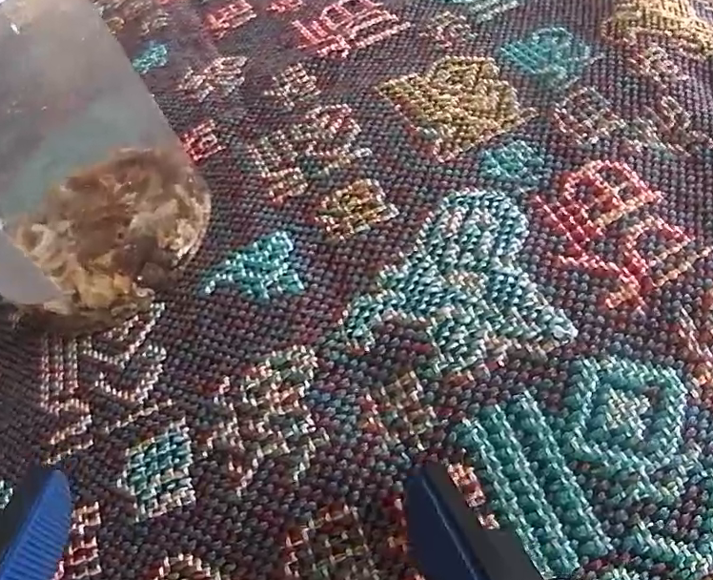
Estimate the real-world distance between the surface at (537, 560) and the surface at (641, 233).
Roughly 8.9 cm.
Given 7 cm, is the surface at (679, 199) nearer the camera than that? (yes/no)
No.
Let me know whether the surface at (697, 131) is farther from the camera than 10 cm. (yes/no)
Yes.
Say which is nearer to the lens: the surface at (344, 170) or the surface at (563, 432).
The surface at (563, 432).
